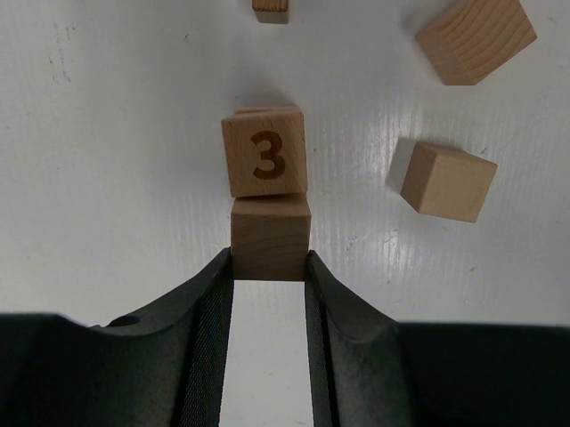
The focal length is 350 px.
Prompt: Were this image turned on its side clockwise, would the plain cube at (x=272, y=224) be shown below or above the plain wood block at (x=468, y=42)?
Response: Above.

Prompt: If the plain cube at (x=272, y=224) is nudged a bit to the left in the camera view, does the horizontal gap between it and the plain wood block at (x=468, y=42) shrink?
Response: No.

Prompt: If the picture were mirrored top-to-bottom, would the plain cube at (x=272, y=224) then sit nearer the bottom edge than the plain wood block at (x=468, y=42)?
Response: No.

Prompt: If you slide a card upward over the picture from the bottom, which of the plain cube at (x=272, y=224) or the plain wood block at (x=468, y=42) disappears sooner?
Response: The plain cube.

